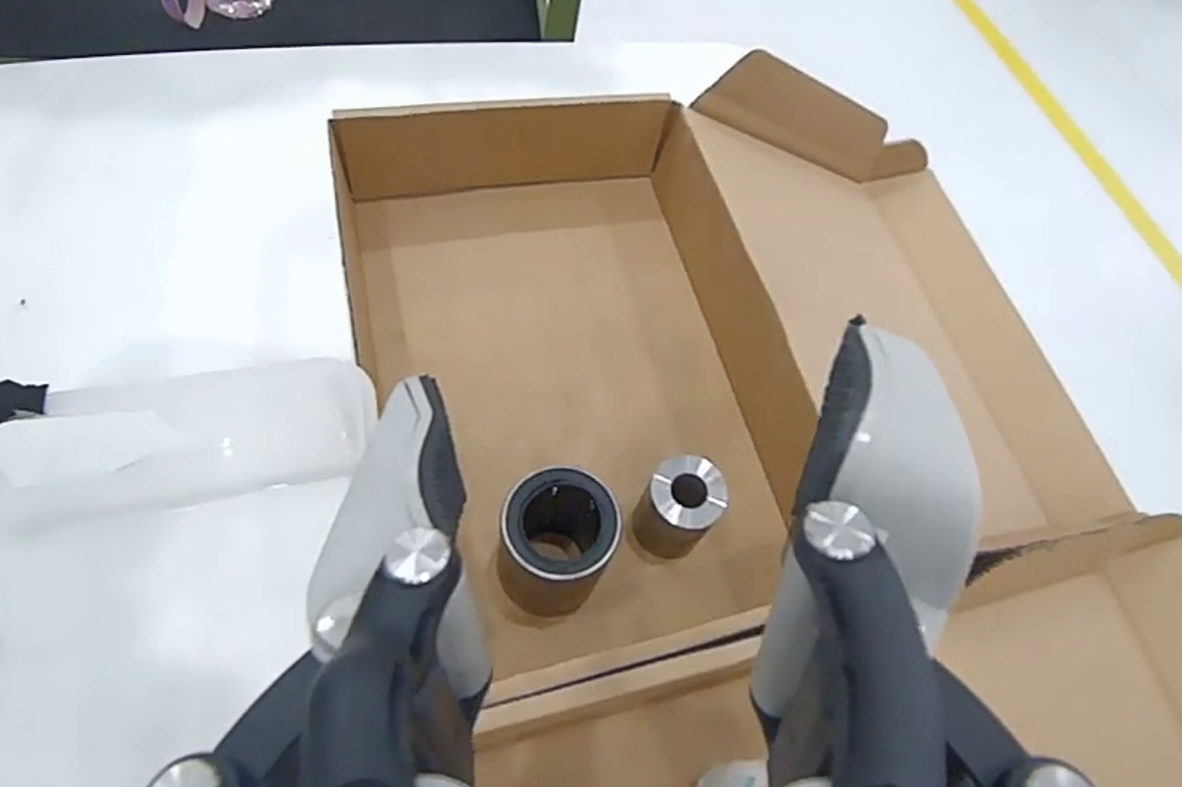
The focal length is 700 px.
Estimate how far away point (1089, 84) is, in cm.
197.8
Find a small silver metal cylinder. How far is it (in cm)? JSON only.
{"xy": [682, 502], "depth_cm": 35.1}
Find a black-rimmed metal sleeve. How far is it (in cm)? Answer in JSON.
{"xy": [560, 539], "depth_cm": 33.6}
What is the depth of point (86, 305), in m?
0.377
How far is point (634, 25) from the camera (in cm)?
159.0
